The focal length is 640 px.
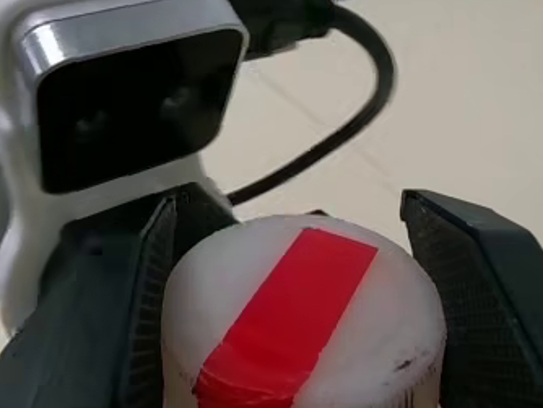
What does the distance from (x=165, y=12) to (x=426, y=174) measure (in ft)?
1.277

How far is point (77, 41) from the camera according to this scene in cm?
10.4

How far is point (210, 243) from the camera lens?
0.098 metres

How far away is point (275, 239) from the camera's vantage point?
0.095 m

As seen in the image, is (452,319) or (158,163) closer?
(452,319)

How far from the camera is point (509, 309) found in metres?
0.070

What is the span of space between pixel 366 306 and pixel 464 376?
1.4 cm

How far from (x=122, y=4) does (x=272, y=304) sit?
0.200 feet

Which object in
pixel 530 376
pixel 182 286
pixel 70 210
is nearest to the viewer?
pixel 530 376

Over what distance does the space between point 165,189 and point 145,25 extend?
0.160 ft

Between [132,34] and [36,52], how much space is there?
0.016 metres

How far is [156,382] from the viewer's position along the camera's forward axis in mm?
79

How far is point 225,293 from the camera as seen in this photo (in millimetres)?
87

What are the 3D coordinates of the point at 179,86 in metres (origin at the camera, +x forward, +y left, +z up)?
(0.122, 0.018, 0.023)

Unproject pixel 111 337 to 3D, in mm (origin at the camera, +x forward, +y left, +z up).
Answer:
(65, 16, -13)

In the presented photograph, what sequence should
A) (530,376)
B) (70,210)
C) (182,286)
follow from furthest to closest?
(70,210), (182,286), (530,376)

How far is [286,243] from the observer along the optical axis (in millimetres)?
93

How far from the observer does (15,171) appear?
0.132m

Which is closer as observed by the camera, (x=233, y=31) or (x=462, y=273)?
(x=462, y=273)

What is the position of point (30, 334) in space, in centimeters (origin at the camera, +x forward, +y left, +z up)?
(6.7, 2.6, -1.4)

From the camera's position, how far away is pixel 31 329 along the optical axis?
6.8cm

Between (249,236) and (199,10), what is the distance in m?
0.045

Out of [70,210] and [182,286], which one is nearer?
[182,286]
